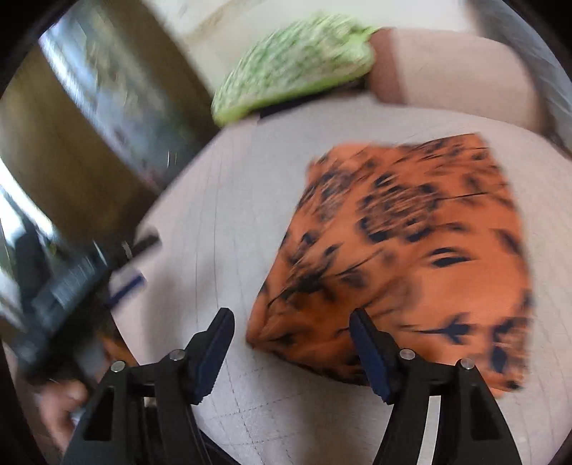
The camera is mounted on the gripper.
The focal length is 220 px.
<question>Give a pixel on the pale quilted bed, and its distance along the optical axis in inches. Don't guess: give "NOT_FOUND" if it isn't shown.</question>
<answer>column 229, row 200, 12.3 inches</answer>
